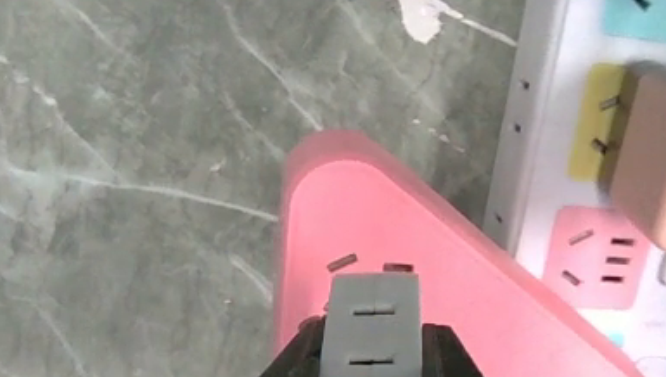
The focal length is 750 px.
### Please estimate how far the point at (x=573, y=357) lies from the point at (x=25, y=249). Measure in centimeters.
16.6

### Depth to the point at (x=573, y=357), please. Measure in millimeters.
200

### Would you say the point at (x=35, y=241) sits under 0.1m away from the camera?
No

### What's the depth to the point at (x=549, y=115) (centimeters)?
20.8

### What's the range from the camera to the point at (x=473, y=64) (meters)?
0.233

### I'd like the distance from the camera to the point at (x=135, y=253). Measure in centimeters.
24.1

